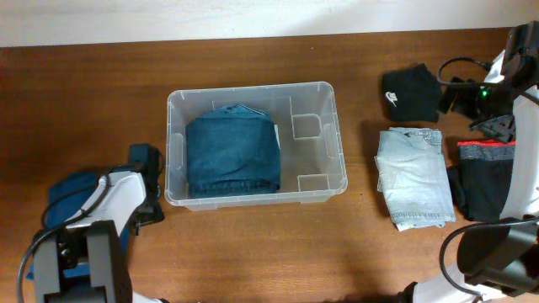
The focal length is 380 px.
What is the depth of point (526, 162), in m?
0.464
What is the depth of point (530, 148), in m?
0.465
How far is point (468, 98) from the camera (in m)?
0.666
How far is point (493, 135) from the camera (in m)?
0.672
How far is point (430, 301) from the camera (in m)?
0.626
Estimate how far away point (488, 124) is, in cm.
65.9
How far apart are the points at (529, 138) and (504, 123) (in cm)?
20.6
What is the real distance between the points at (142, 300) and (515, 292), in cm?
52.9
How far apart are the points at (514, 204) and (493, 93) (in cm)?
22.1
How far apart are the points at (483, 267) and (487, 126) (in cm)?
29.0
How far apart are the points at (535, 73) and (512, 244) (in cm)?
21.8
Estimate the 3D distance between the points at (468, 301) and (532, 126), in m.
0.269
